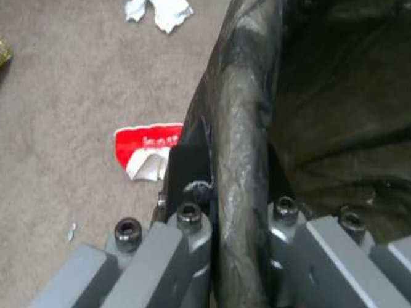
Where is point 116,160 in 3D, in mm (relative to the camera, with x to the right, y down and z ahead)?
(-168, 11, 560)

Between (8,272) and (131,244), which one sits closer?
(131,244)

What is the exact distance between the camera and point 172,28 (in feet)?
2.39

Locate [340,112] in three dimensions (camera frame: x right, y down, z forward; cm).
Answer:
(9.9, -2.3, 23.2)

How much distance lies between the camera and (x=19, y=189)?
1.693 feet

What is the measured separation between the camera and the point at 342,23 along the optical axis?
0.19 metres

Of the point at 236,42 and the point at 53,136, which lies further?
the point at 53,136

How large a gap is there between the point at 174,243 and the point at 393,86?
20.1 cm

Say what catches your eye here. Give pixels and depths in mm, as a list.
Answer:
- crumpled red-and-white cup (148, 149): 515 mm

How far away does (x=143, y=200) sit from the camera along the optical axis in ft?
1.73

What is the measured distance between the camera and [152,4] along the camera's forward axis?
772mm

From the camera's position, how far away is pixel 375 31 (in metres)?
0.20

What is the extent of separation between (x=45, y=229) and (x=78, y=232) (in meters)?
0.06

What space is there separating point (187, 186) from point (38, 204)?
48.5 cm

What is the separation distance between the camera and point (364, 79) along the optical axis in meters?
0.22

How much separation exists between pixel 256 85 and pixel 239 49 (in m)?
0.01

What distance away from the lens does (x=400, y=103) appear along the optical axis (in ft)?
0.73

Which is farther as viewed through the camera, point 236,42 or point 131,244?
point 236,42
